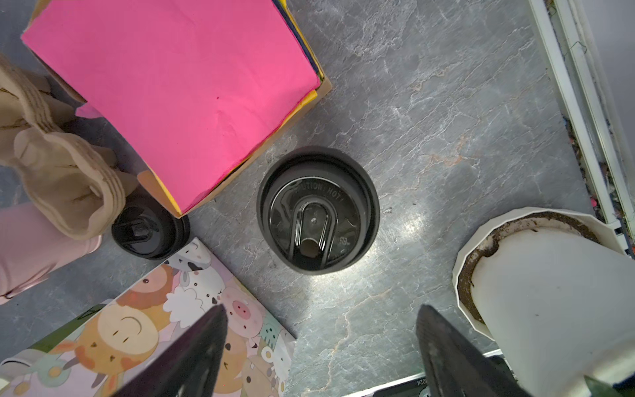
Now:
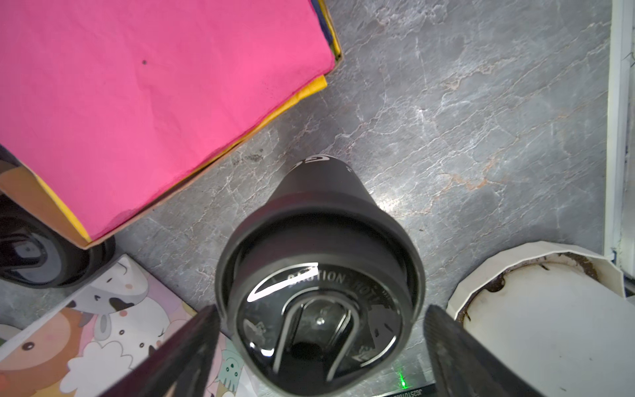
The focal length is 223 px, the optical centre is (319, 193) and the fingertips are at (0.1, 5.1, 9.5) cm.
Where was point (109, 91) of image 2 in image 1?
[198, 116]
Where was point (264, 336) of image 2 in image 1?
[282, 229]
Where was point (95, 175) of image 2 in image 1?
[187, 169]
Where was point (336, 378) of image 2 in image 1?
[327, 262]
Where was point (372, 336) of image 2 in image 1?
[346, 231]
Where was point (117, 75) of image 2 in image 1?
[203, 107]
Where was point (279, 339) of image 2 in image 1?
[291, 233]
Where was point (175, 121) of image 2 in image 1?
[233, 130]
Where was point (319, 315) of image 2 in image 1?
[313, 216]
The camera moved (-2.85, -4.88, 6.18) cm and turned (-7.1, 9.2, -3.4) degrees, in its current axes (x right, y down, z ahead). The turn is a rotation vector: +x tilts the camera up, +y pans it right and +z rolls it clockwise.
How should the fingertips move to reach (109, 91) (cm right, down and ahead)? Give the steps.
Same point in image 1: (198, 116)
Lens distortion: small
With the camera's turn undone = (198, 116) rotated by (7.1, -9.2, 3.4) degrees = (144, 63)
Shift in x = 144 - 109 = 35 px
Pixels from centre = 144 - 319 = -175 px
Depth = (focal length · move right - pixels from centre · move ahead) / shift = (223 · (-2.85) - (-175) · 6.18) / 35 = (-635.55 - (-1081.5)) / 35 = 445.95 / 35 = 12.7 cm
Right of the camera ≈ -12.0 cm
Down from the camera ≈ -5.4 cm
From the fingertips = (right, down, depth) - fingertips = (-12.0, -5.4, 12.7) - (0.1, 5.1, 9.5) = (-12.1, -10.5, 3.2) cm
Between the fingers? no
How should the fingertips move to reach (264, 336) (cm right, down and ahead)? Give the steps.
Same point in image 1: (282, 229)
Lens distortion: small
With the camera's turn undone = (282, 229) rotated by (7.1, -9.2, 3.4) degrees = (243, 199)
Shift in y = 199 - 336 = -137 px
Pixels from centre = 199 - 193 = 6 px
Depth = (focal length · move down - pixels from centre · move ahead) / shift = (223 · (-4.88) - 6 · 6.18) / (-137) = (-1088.24 - 37.08) / (-137) = -1125.32 / (-137) = 8.2 cm
Right of the camera ≈ -2.0 cm
Down from the camera ≈ 5.0 cm
From the fingertips = (right, down, depth) - fingertips = (-2.0, 5.0, 8.2) - (0.1, 5.1, 9.5) = (-2.1, -0.1, -1.3) cm
Between the fingers? maybe
